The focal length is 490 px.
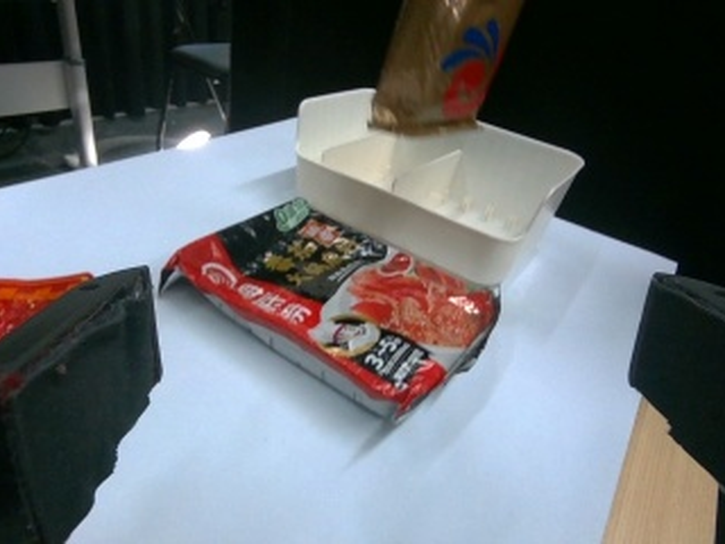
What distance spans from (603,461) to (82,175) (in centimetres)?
47.6

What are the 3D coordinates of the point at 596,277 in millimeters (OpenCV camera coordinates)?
(214, 5, 456)

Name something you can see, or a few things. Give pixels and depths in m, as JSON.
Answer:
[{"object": "tray", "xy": [436, 189], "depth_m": 0.482}, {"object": "red-and-black packet", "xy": [334, 300], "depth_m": 0.314}]

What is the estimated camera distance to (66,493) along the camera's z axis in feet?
0.200

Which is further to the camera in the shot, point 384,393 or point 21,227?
point 21,227

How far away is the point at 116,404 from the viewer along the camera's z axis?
0.072m

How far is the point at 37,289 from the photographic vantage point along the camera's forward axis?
285 mm

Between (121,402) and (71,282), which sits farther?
(71,282)

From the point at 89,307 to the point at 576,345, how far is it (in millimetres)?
357

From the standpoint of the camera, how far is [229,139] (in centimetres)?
58.8

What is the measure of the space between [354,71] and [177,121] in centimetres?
127.0

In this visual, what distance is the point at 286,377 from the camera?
0.288 meters

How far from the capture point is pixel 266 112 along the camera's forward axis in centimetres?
156.5

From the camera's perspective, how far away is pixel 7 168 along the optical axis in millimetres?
1721

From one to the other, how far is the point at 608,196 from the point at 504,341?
0.399m

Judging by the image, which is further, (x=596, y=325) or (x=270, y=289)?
(x=596, y=325)

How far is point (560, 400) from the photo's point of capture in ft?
1.025

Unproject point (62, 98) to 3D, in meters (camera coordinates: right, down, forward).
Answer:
(-0.997, -0.575, 1.594)
